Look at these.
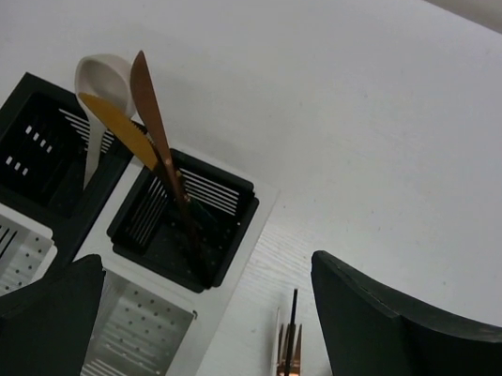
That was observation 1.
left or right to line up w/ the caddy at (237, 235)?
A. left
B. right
B
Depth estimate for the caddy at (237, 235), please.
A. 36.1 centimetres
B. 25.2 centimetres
B
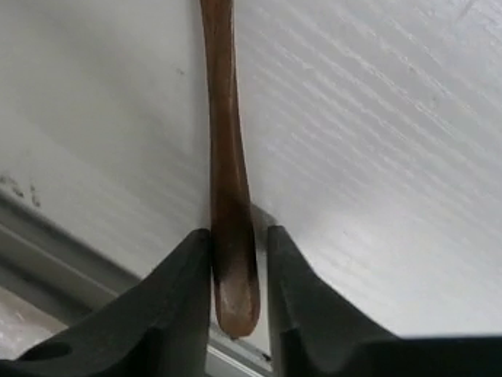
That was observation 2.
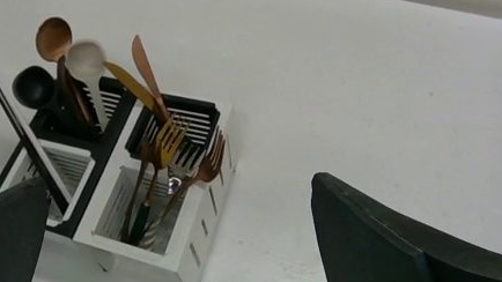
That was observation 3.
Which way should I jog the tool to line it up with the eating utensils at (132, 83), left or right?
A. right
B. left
B
